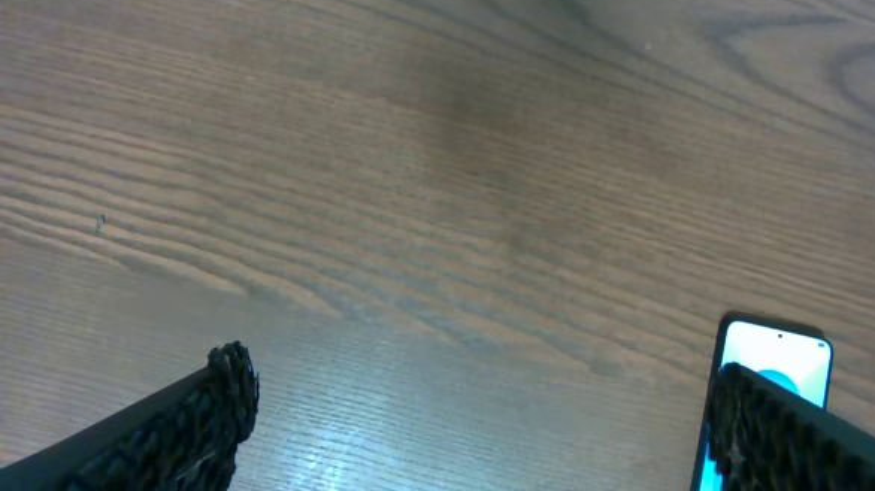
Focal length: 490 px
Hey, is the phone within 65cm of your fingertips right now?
Yes.

